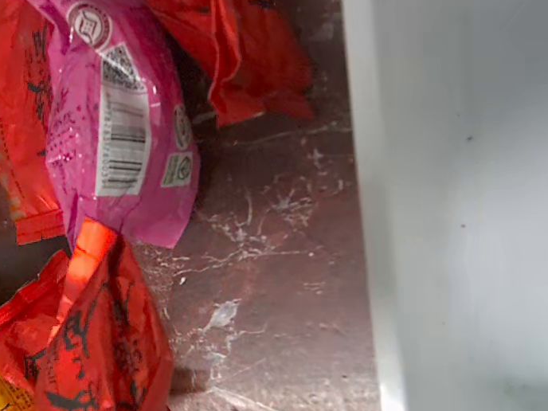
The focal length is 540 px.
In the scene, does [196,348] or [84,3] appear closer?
[84,3]

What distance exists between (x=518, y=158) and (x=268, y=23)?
79 millimetres

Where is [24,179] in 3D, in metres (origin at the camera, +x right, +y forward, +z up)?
(-0.108, 0.223, 0.013)

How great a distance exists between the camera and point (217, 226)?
21.6 centimetres

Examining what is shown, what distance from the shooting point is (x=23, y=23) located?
21.6 cm

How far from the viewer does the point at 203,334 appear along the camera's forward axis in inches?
8.83

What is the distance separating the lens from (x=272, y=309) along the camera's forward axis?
0.21 m

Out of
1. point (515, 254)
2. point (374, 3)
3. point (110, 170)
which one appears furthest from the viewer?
point (515, 254)

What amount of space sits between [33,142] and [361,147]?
14.7 cm

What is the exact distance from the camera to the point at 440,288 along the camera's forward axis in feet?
0.65

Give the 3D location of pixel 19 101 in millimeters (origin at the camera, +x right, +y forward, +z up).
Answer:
(-108, 220, 44)

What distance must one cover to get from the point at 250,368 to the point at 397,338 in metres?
0.10

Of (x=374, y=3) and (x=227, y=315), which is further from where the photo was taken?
(x=227, y=315)

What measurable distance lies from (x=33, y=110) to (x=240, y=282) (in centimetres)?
11.0

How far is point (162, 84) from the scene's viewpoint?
0.18 metres

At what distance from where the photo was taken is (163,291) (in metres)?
0.23

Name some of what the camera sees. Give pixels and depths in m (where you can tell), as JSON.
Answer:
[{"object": "red tea bag", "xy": [101, 399]}, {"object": "white box", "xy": [396, 367], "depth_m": 0.138}]

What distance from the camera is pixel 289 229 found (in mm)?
209
